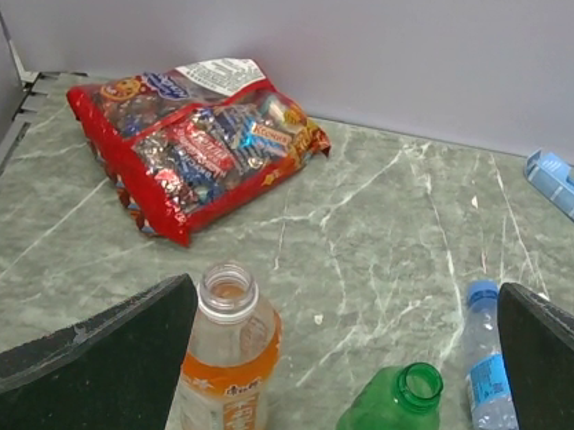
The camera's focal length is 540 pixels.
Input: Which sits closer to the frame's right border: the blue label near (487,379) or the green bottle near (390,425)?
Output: the blue label
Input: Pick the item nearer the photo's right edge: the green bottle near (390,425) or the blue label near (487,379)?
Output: the blue label
